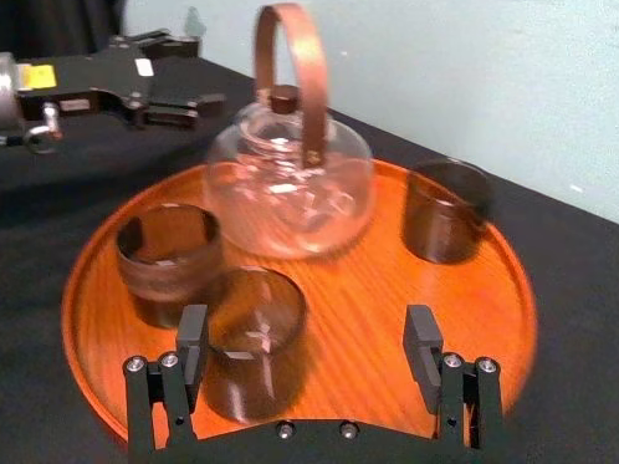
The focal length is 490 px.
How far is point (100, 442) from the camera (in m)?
0.269
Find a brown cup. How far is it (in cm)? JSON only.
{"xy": [169, 245], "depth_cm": 37.3}
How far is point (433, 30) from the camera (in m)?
0.510
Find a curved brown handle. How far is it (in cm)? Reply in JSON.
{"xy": [296, 23], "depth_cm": 32.6}
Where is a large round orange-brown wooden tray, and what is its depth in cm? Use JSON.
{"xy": [359, 290], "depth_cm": 35.9}
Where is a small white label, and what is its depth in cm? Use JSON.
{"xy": [144, 65], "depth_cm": 39.4}
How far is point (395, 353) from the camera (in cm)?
31.0
